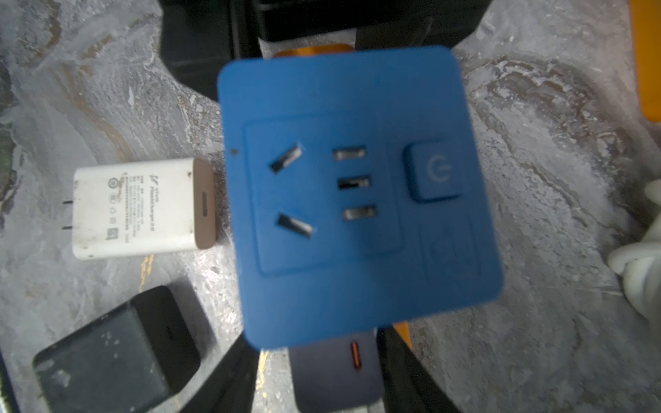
Report the point-to-point distance between the spot at (542, 115) and the spot at (282, 128). Give it in centimeters. No need to be exact. Answer in JSON.
=> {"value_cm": 19}
How much distance separates the camera from the spot at (455, 396)? Give it in centimeters. No need to be exact. Answer in JSON.
=> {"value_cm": 14}
what depth is the spot at (282, 128) at
Give it in centimeters. No need to be exact. Answer in JSON.
=> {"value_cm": 5}
How far is the spot at (86, 122) from where the picture was taken? Give it in centimeters. No need to be exact. Answer in JSON.
=> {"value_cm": 14}
